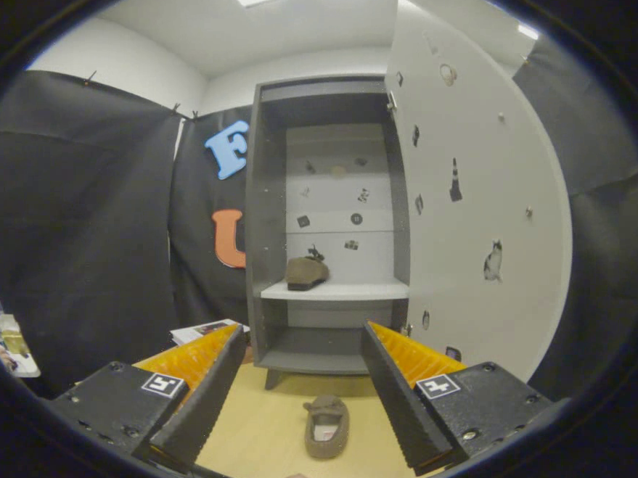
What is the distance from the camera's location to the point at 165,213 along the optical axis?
999 mm

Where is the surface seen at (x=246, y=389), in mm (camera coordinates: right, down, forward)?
(-190, 484, 496)

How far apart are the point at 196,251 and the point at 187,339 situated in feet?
1.815

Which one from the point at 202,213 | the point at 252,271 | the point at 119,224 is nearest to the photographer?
the point at 252,271

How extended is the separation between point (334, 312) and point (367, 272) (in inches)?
7.44

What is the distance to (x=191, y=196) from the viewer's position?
1024 mm

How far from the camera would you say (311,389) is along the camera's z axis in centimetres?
51.1

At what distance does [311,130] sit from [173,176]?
79.0cm

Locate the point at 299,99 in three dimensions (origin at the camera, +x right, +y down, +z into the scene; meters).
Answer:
(-0.046, -0.447, 0.537)

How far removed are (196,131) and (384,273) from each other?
127.6 centimetres

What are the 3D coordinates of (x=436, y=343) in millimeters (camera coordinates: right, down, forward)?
(190, 189, 300)

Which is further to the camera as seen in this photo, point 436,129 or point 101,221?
point 101,221

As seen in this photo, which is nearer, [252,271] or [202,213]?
[252,271]

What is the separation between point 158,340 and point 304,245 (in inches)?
36.73

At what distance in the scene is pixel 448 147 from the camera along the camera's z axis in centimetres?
26.3

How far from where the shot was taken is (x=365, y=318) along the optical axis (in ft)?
2.417

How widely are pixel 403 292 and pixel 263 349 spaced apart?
37.2 cm

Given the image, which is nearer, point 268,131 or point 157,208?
point 268,131

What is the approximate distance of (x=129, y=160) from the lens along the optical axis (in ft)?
2.543

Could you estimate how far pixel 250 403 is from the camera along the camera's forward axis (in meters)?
0.424

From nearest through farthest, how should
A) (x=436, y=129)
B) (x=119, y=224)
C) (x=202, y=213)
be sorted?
(x=436, y=129)
(x=119, y=224)
(x=202, y=213)

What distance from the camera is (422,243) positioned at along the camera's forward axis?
0.405m

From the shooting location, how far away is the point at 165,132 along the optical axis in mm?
952
